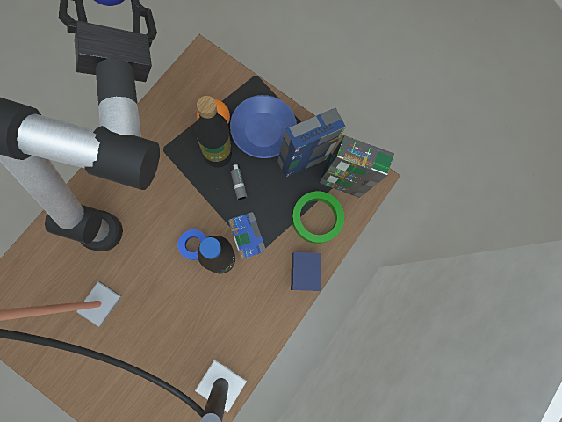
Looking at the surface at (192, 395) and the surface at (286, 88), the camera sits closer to the surface at (192, 395).
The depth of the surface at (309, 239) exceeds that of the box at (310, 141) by 4.9 inches.
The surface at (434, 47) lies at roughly 75.5 inches from the camera.
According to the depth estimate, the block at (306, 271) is 30.2 inches from the camera.
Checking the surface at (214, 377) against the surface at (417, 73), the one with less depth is the surface at (214, 377).
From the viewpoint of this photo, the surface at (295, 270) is 30.1 inches away.
